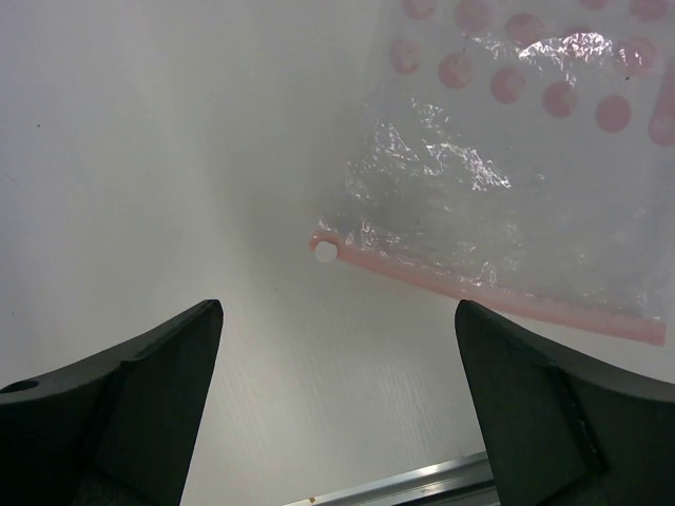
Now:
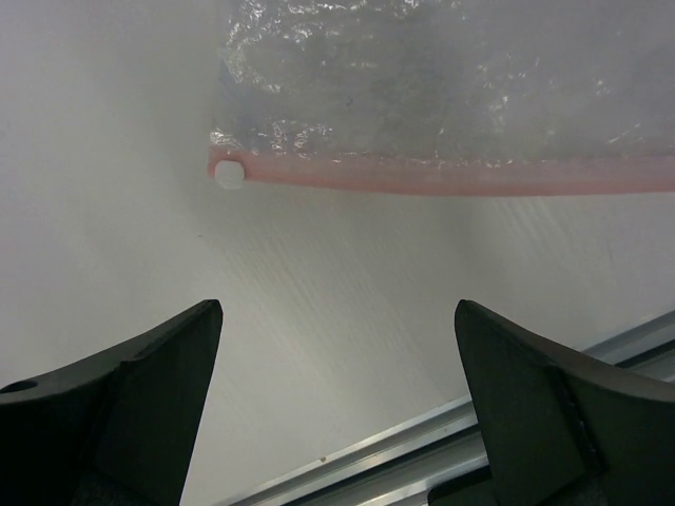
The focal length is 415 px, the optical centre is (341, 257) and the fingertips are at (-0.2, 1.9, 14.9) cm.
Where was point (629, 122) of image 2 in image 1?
[596, 286]
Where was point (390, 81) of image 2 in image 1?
[454, 221]
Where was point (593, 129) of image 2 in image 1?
[574, 284]
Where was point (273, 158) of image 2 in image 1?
[361, 249]
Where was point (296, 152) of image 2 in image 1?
[380, 250]
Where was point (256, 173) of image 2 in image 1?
[346, 256]
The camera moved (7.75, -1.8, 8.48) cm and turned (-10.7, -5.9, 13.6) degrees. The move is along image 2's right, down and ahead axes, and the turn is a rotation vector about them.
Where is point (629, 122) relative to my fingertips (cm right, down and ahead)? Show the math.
In image 1: (596, 286)
Lens distortion: small, but the shift is too small to rely on once the turn is undone
Depth by eye: about 20.5 cm
Right of the camera: about 14.4 cm
Down from the camera: about -6.8 cm
Offset = (right, down, depth) - fingertips = (14.4, -6.8, 20.5) - (-0.2, 1.9, 14.9) = (14.6, -8.7, 5.6) cm
Between the fingers? no
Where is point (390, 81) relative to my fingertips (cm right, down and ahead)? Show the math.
In image 1: (454, 221)
Lens distortion: small
Corrected for the turn = (454, 221) rotated by (10.7, 5.9, -13.6) degrees = (485, 105)
Parallax in x = 485 - 390 = 95 px
Pixels from centre = 485 - 341 = 144 px
Depth = (focal length * move right - pixels from centre * move ahead) / parallax = (415 * 7.75 - 144 * 8.48) / 95 = (3216.25 - 1221.12) / 95 = 1995.13 / 95 = 21.0 cm
Right of the camera: about 2.5 cm
Down from the camera: about -9.1 cm
Offset = (right, down, depth) - fingertips = (2.5, -9.1, 21.0) - (-0.2, 1.9, 14.9) = (2.7, -11.0, 6.1) cm
Between the fingers? no
